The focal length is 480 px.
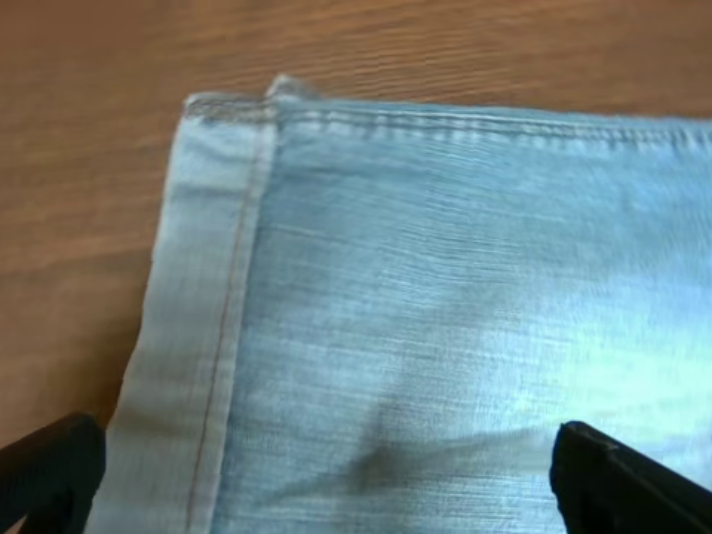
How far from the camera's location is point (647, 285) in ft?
0.71

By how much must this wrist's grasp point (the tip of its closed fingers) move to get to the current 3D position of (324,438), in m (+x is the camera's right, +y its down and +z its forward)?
(-0.007, 0.033, 0.091)

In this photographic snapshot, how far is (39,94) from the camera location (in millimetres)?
189

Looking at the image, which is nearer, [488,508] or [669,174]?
[488,508]

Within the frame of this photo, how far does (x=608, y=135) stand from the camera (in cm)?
22.5

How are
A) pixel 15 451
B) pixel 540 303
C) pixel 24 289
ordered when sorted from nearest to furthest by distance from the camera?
pixel 15 451, pixel 24 289, pixel 540 303

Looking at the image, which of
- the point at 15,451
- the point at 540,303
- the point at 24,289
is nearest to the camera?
the point at 15,451

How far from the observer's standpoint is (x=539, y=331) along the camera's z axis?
20.7 centimetres

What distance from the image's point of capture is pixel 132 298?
183 mm

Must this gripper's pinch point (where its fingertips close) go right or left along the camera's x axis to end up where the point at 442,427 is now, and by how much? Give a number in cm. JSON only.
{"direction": "right", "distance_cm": 4.0}

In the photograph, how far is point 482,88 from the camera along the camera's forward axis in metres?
0.22

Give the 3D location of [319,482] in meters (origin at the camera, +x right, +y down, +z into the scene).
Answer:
(-0.014, 0.082, 0.182)

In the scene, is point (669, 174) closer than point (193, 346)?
No

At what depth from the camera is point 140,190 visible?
0.623 ft

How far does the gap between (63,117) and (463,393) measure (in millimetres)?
197

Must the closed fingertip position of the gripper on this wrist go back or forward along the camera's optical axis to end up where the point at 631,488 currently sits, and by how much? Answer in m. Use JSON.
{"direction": "back", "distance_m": 0.022}

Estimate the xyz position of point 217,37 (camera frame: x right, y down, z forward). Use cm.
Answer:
(-6.0, -9.9, 20.5)

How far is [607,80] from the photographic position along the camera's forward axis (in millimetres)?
234

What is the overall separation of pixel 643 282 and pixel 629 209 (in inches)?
1.31

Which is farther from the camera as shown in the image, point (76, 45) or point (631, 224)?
point (631, 224)

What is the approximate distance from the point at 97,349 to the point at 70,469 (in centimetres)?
10.9

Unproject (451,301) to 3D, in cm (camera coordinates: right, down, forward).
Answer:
(4.0, 1.5, 20.4)

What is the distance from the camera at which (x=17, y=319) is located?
17.5cm

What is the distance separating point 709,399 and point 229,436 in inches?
7.88

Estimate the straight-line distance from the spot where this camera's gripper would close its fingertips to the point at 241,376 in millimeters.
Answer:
99

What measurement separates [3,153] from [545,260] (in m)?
0.23

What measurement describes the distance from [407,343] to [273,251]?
6.6cm
